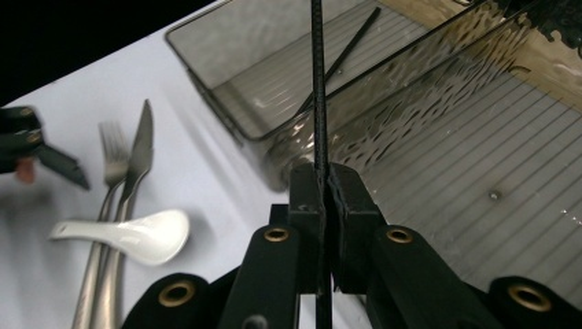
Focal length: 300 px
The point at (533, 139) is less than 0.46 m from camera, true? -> Yes
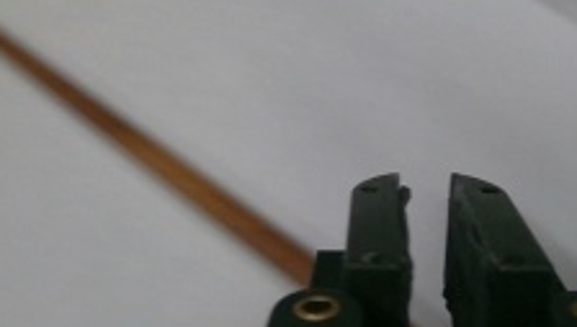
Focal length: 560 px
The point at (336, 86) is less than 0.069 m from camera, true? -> No
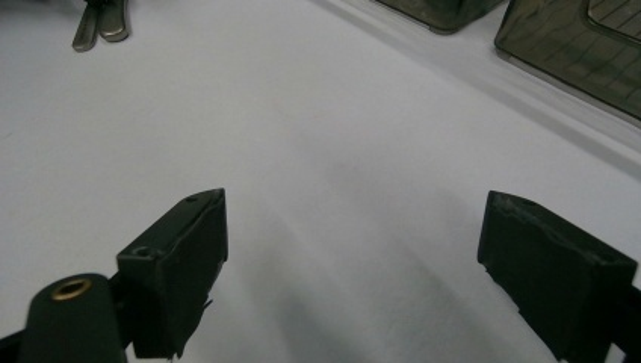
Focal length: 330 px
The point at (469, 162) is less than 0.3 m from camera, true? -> Yes
